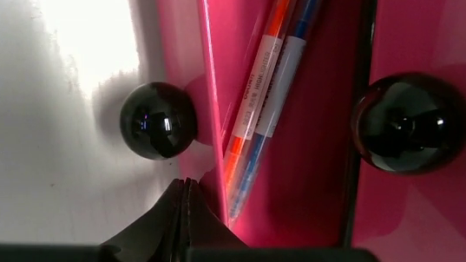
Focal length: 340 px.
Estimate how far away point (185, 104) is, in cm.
12.9
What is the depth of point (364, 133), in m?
0.099
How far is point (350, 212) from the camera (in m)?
0.139
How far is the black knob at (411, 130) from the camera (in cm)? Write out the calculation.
Actual span ≈ 2.8 cm
Edges: (411, 73), (411, 173)
Apparent span = 173 - 73 = 100 px
Distance = focal length × actual span / apparent span = 340 × 2.8 / 100 = 9.5 cm
